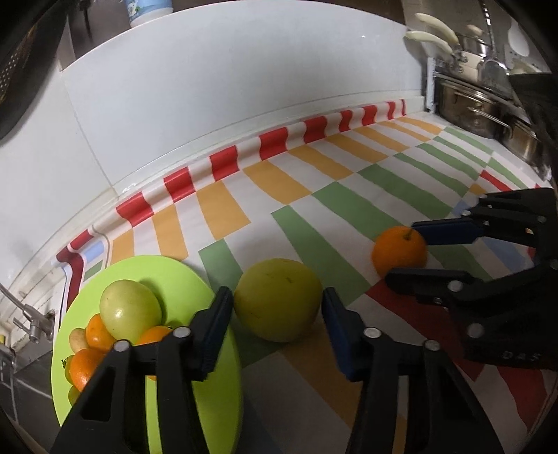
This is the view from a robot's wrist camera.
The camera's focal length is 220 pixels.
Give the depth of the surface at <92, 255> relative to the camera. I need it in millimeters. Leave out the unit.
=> 223
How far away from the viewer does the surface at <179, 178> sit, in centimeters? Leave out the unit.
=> 24.0
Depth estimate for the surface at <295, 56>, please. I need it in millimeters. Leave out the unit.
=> 229
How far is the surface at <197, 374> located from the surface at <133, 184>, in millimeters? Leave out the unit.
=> 264
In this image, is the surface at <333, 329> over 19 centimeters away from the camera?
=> no
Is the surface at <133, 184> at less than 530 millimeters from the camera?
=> yes
